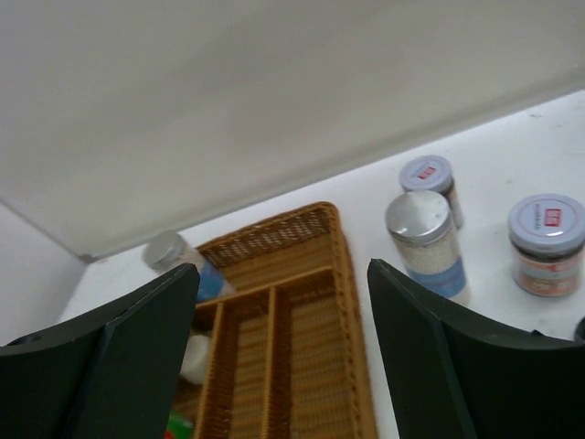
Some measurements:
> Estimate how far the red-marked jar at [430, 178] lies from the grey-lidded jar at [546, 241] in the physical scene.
Close to 5.6 inches.
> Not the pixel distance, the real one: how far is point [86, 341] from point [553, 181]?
My estimate is 21.2 inches.
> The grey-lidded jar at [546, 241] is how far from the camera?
It's roughly 12.3 inches from the lens.
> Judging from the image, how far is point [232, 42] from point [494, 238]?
Around 17.7 inches, point to point.
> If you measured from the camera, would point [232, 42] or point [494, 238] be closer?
It looks like point [494, 238] is nearer.
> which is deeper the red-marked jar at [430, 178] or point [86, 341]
The red-marked jar at [430, 178].
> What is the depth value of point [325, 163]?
26.9 inches, roughly.
